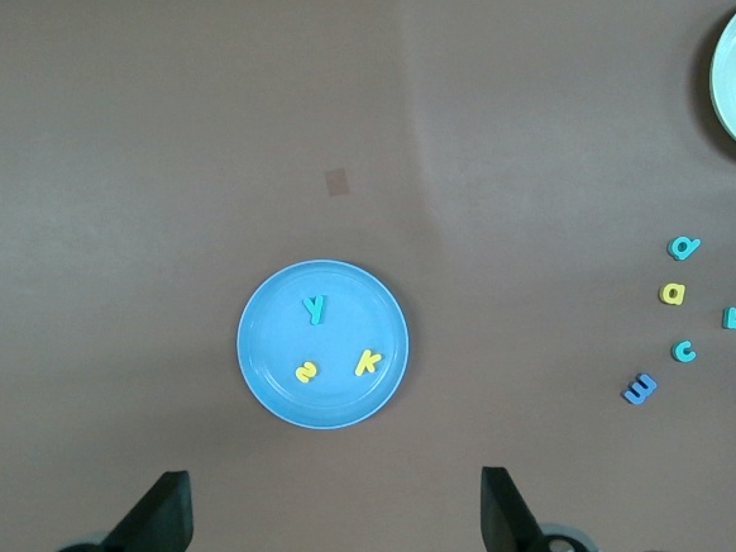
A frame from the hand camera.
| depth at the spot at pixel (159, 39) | 569 mm |
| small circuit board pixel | not visible |
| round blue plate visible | yep |
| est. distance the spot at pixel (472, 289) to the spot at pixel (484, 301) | 22 mm |
